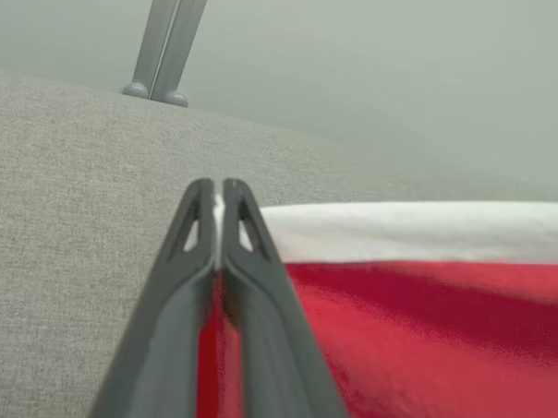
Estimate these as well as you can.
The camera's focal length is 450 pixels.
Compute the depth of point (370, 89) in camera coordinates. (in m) 0.795 m
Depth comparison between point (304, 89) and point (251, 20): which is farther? point (304, 89)
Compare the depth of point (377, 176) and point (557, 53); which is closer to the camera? point (377, 176)
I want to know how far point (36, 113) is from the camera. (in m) 0.284 m
